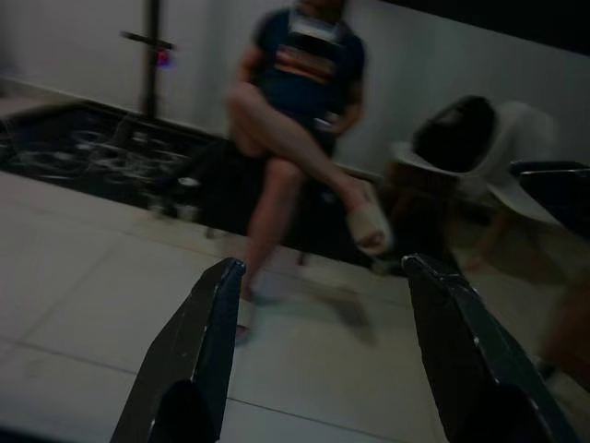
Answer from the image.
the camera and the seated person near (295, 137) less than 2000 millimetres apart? Yes
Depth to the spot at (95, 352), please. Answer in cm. The spot at (95, 352) sits 96.3 centimetres from the camera.
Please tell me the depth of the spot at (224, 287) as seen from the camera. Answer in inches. The distance from the camera to the spot at (224, 287) is 3.5 inches.
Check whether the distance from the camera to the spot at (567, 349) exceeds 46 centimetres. Yes
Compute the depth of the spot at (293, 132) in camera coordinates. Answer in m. The camera is separated from the spot at (293, 132) by 1.021 metres.
